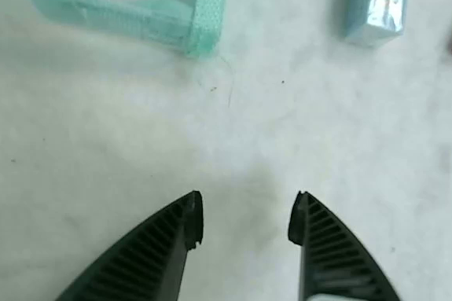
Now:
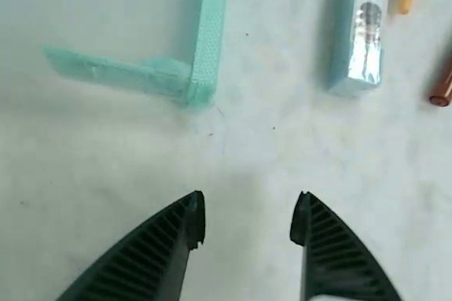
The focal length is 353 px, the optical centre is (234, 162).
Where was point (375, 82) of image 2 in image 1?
[396, 29]
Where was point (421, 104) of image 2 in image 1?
[445, 55]
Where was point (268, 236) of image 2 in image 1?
[276, 194]
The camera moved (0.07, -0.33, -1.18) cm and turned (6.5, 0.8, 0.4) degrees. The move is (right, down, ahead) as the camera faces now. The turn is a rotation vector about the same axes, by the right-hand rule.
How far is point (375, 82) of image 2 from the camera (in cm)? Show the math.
In image 1: (396, 29)
Lens distortion: small
Corrected for the turn = (396, 29) rotated by (-6.5, -0.8, -0.4) degrees = (384, 73)
Disparity in x = 384 − 375 = 9 px, too small to triangulate
Depth ≈ 19.1 cm
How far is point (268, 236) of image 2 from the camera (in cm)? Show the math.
In image 1: (276, 194)
Lens distortion: small
Corrected for the turn = (276, 194) rotated by (-6.5, -0.8, -0.4) degrees = (272, 235)
Disparity in x = 272 − 268 = 4 px, too small to triangulate
Depth ≈ 18.1 cm
